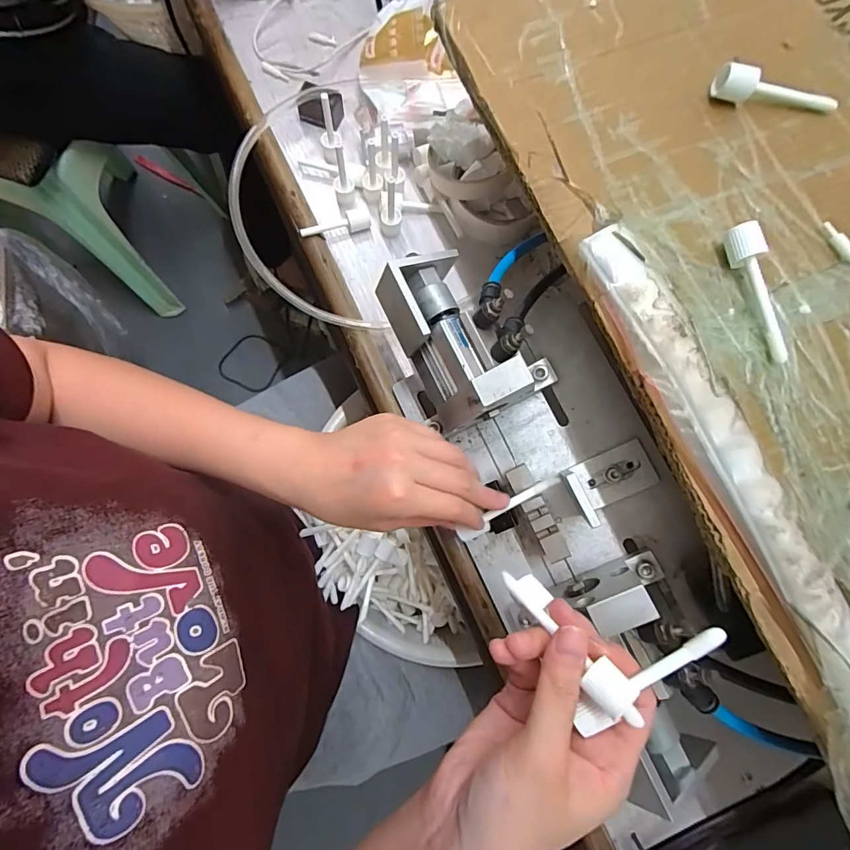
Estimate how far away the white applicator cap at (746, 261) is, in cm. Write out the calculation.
Edges: (736, 225), (783, 364)
Physical size ≈ 8.5 cm
Apparent size = √((783 − 736)² + (364 − 225)²) = 147 px
Focal length ≈ 440 px
Depth = focal length × physical size / apparent size = 440 × 8.5 / 147 = 25.4 cm
